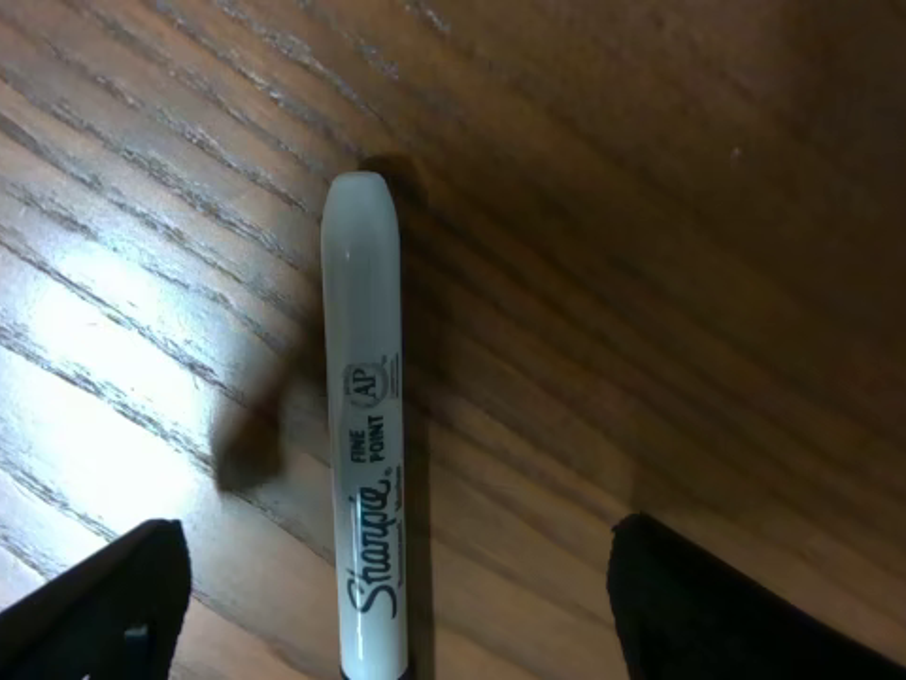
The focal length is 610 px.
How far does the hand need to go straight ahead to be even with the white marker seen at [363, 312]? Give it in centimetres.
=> 0.9
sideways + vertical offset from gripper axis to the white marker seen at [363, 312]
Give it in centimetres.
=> left 0.4; up 3.8
